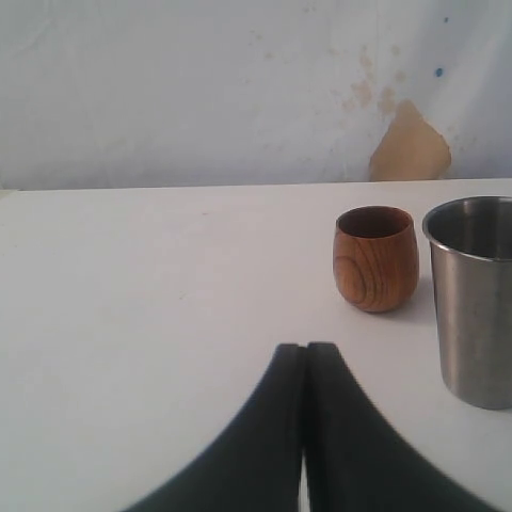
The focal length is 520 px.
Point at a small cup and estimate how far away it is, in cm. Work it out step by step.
Position in the image: (376, 261)
Opposite edges: (376, 206), (376, 312)
Size in pixels = 312 - 206 = 106 px
Actual size ≈ 9.2 cm
Distance = focal length × actual size / size in pixels = 520 × 9.2 / 106 = 45.1 cm
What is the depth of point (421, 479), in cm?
6.7
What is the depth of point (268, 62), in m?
0.693
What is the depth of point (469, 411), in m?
0.353
